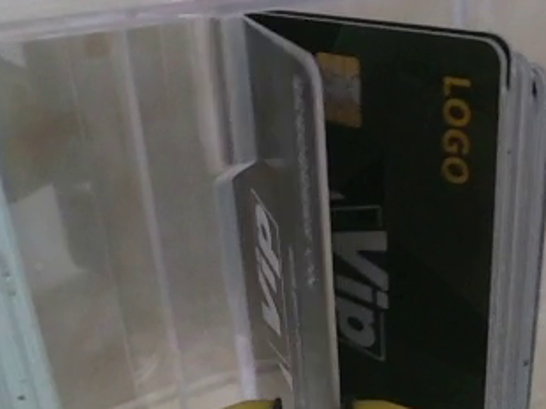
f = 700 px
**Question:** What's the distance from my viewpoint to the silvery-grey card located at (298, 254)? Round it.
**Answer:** The silvery-grey card located at (298, 254) sits about 0.11 m away.

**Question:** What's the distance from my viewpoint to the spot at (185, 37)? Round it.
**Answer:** The spot at (185, 37) sits about 0.15 m away.

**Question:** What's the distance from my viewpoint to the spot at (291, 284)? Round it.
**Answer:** The spot at (291, 284) sits about 0.12 m away.

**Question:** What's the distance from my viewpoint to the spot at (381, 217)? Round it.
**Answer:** The spot at (381, 217) sits about 0.11 m away.

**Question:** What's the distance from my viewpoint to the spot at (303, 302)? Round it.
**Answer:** The spot at (303, 302) sits about 0.11 m away.

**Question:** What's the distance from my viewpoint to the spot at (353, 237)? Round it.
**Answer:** The spot at (353, 237) sits about 0.11 m away.

